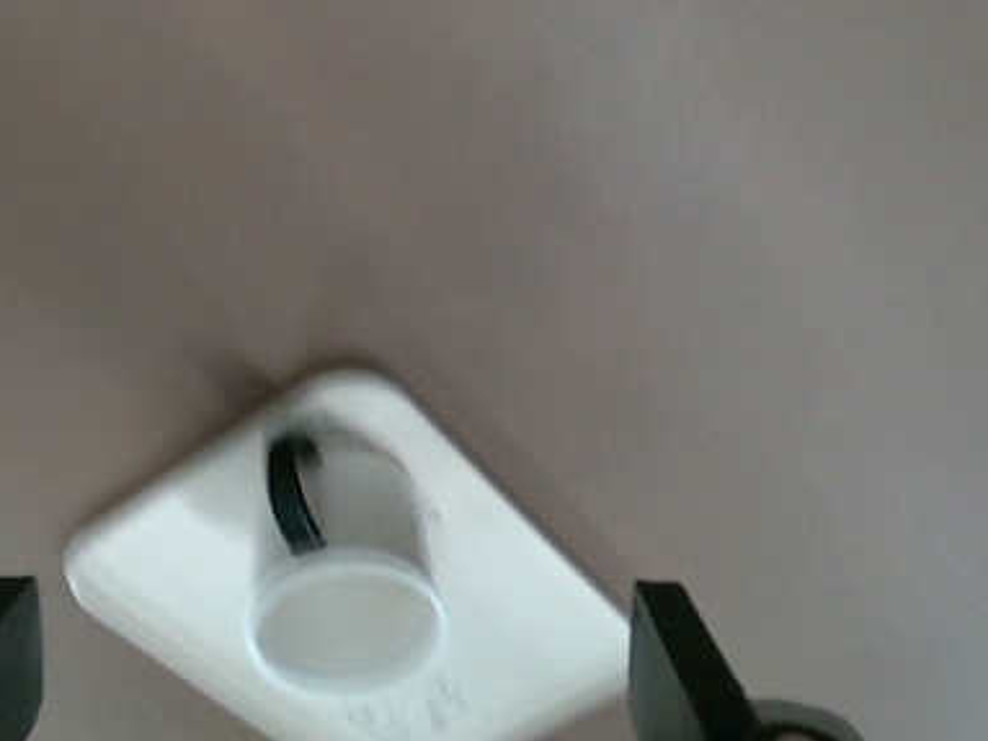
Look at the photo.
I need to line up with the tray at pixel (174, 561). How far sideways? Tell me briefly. Should be 11.4 cm to the left.
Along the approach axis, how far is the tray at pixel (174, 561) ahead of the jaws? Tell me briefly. Looks like 37.4 cm.
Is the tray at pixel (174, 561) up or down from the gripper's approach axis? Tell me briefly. Go down.
